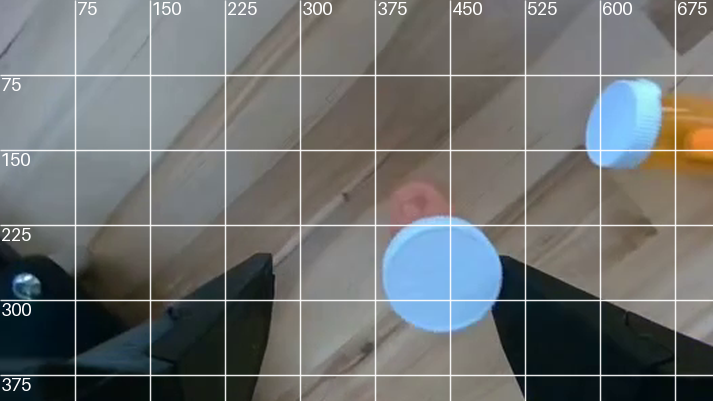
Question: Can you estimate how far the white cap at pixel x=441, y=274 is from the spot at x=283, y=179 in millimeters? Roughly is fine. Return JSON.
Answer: {"value_mm": 85}

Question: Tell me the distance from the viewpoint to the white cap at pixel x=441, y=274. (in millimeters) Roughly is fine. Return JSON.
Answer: {"value_mm": 93}

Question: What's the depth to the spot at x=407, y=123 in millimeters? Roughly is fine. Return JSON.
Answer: {"value_mm": 154}

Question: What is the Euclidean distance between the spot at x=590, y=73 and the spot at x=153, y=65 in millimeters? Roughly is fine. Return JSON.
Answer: {"value_mm": 150}

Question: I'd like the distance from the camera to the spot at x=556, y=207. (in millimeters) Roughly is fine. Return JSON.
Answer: {"value_mm": 159}

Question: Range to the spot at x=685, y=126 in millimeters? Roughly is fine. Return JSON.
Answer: {"value_mm": 140}

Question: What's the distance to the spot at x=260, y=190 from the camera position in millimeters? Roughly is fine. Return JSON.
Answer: {"value_mm": 162}

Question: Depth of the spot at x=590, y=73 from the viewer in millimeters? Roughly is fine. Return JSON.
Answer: {"value_mm": 148}

